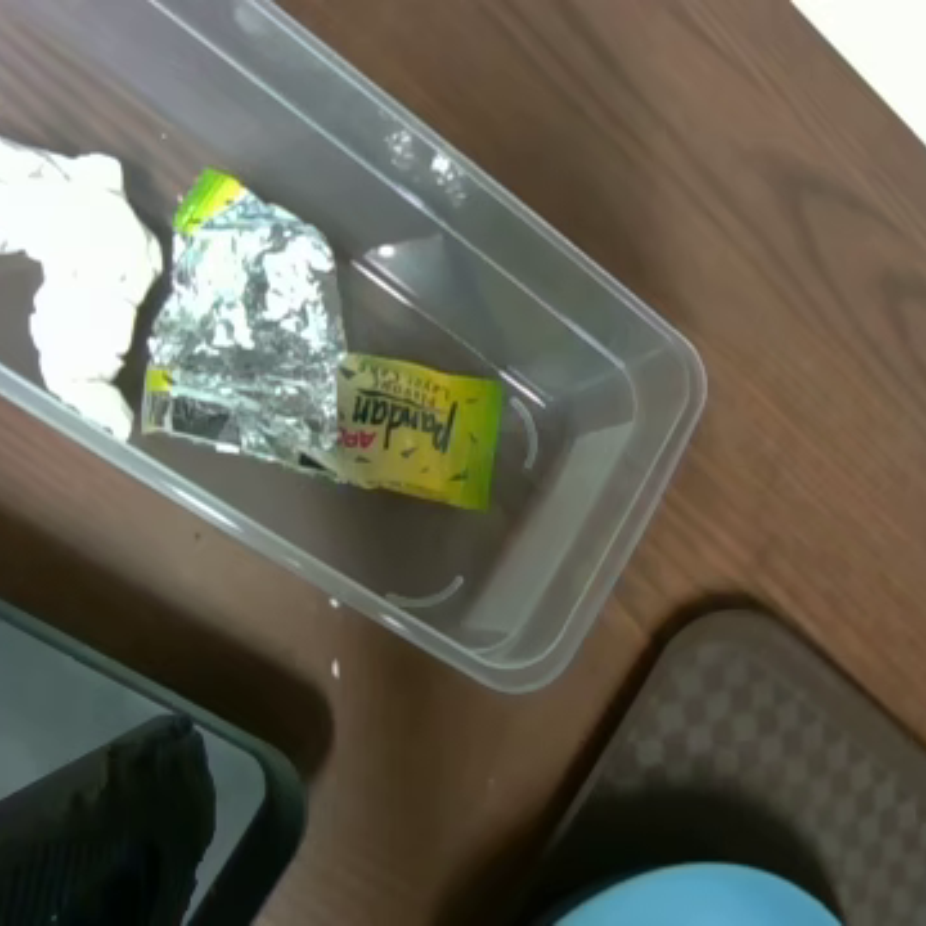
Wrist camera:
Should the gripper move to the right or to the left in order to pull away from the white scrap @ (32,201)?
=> right
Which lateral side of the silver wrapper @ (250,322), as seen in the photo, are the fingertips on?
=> right
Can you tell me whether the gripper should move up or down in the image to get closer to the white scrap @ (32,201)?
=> up
